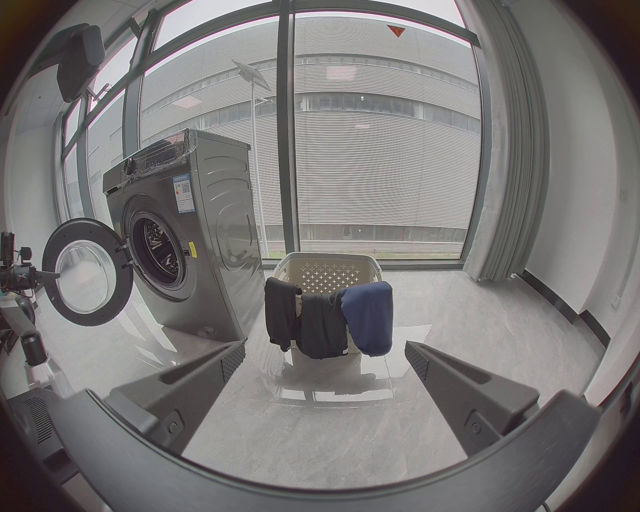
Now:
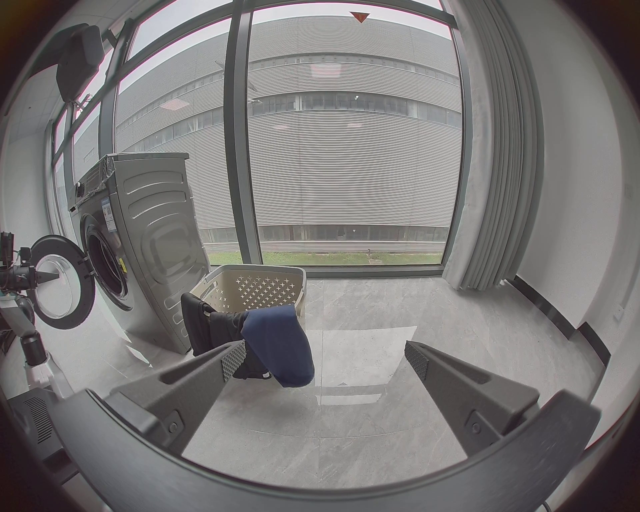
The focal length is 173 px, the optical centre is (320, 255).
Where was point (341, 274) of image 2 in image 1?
hidden
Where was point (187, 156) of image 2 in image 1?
[246, 146]
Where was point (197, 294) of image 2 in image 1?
[279, 278]
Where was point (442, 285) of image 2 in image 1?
[463, 276]
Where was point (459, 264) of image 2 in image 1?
[478, 257]
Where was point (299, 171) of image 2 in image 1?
[342, 171]
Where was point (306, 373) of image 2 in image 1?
[386, 342]
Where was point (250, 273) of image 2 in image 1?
[316, 260]
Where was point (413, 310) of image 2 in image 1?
[443, 297]
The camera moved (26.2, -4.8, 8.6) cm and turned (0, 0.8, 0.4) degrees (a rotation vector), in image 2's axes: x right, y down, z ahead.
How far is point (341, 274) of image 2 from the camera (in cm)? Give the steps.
In image 1: hidden, so can't triangulate
Depth by eye ≈ 121.3 cm
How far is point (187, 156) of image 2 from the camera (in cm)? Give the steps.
In image 1: (246, 146)
Lens distortion: too large to triangulate
Depth by eye ≈ 59.8 cm
